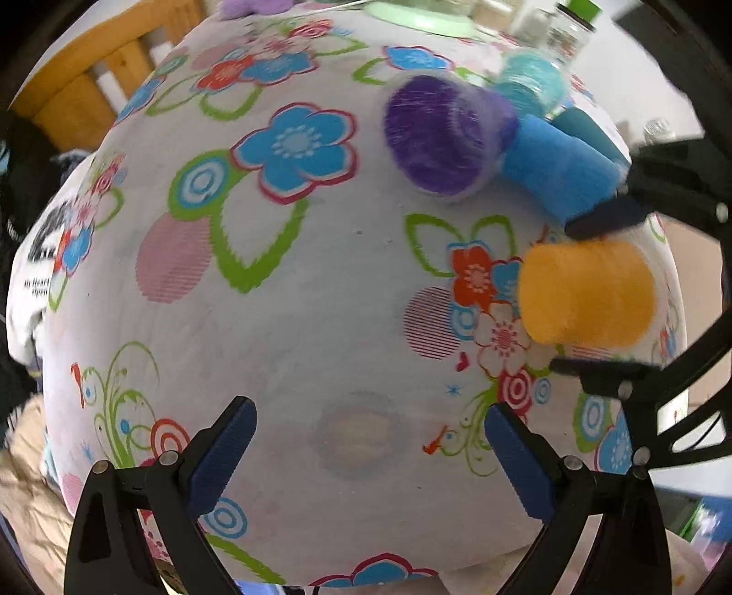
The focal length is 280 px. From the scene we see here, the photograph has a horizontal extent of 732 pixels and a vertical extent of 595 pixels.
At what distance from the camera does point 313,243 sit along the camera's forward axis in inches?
5.66

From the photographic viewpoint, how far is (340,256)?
0.144m

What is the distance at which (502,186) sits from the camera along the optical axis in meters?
0.169

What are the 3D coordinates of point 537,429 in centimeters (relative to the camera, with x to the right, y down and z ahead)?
(10.5, 6.8, 14.2)

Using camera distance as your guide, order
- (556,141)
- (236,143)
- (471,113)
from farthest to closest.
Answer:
1. (236,143)
2. (556,141)
3. (471,113)

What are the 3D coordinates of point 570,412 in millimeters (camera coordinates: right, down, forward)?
(137, 63, 147)

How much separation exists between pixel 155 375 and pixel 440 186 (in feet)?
0.641

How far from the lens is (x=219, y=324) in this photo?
13.0cm

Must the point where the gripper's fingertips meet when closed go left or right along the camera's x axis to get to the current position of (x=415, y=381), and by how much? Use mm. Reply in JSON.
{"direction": "right", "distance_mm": 24}

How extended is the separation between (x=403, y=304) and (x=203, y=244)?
117 mm

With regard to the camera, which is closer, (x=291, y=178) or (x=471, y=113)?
(x=471, y=113)

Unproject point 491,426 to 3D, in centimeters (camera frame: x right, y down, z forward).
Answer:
(5.0, 4.4, 10.2)

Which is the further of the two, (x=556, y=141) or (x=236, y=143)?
(x=236, y=143)

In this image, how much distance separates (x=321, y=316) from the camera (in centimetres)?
13.8

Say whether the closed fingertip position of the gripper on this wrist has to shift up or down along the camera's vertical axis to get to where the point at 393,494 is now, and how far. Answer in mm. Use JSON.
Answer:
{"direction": "down", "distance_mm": 57}

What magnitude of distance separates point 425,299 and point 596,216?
0.107m

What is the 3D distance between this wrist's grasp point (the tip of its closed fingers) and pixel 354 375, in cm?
1.1

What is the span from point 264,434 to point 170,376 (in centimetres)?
6.1

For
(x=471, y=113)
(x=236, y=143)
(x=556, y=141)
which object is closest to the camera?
(x=471, y=113)

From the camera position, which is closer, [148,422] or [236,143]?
[148,422]

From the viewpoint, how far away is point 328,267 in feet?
0.468

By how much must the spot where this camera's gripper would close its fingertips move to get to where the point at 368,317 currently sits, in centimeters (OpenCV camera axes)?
(0.0, -3.5, 1.0)

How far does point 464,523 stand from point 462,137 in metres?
0.216

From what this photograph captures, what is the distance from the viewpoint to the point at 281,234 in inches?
5.61

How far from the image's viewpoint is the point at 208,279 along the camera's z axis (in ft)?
0.437

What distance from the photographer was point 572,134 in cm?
15.2

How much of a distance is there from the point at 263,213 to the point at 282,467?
0.136m
